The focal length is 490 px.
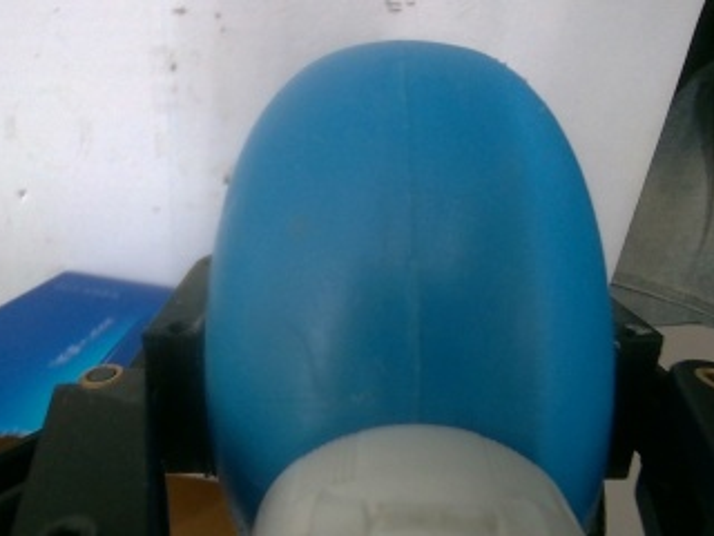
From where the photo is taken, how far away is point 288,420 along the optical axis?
0.210ft

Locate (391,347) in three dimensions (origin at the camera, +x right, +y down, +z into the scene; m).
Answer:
(0.004, 0.010, 0.064)

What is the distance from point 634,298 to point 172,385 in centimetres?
43.9

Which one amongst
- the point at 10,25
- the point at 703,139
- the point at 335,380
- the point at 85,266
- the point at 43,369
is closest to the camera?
the point at 335,380

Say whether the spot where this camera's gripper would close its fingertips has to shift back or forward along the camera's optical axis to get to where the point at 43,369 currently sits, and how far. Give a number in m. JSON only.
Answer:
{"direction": "forward", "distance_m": 0.128}

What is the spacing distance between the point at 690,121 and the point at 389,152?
46.9cm

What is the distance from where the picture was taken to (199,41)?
11.26 inches

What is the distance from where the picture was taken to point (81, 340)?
0.272 metres

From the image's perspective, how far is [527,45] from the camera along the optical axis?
27.6 centimetres

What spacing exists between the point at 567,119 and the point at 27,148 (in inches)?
13.78

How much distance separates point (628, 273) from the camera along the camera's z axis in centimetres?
41.6

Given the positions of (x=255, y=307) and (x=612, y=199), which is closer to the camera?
(x=255, y=307)

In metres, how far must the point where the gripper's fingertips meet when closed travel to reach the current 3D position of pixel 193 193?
0.244

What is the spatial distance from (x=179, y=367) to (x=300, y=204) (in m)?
0.033

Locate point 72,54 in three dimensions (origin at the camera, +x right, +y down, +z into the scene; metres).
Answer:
(-0.179, -0.134, 0.294)

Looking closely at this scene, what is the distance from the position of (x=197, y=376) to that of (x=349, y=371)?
0.027m

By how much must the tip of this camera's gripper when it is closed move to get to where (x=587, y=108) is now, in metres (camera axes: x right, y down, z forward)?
(0.130, -0.100, 0.172)

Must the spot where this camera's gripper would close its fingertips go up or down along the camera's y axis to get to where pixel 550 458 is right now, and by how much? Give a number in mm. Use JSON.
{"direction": "down", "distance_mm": 17}

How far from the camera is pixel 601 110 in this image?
0.939 ft

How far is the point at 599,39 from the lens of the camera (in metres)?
0.273

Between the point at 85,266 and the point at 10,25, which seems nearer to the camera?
the point at 10,25

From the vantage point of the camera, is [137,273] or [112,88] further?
[137,273]

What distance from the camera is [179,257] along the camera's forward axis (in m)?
0.340

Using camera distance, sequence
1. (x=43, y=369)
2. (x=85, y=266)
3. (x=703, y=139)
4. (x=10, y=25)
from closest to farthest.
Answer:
1. (x=43, y=369)
2. (x=10, y=25)
3. (x=85, y=266)
4. (x=703, y=139)

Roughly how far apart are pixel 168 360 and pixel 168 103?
0.271 m

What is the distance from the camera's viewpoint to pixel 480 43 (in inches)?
10.91

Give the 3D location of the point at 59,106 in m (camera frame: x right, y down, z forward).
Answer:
(-0.196, -0.106, 0.306)
